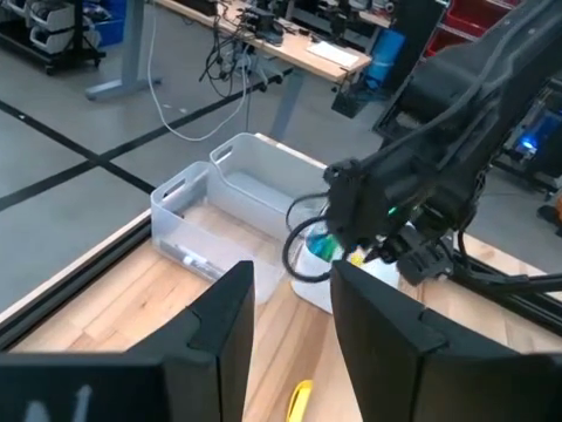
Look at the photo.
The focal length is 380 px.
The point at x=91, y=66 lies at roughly 2.81 m from the camera.
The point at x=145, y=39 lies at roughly 2.75 m from the camera.
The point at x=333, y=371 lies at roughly 0.45 m from the camera.
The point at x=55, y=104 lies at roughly 2.26 m from the camera.
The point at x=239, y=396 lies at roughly 0.08 m from the camera.
